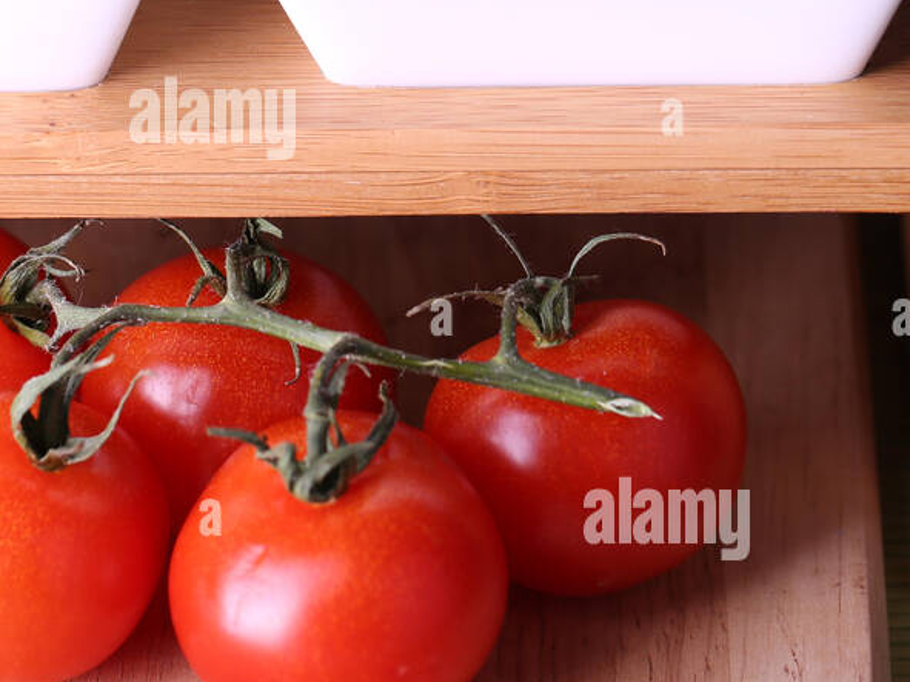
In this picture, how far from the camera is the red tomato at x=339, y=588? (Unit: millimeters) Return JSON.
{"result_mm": 656}
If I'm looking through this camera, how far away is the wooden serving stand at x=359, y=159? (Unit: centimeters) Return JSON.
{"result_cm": 68}
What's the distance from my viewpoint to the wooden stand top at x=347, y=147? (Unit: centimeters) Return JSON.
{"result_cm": 68}
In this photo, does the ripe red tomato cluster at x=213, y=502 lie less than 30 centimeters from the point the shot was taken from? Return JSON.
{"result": false}
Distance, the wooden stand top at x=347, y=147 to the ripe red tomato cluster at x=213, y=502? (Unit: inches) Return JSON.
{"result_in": 3}
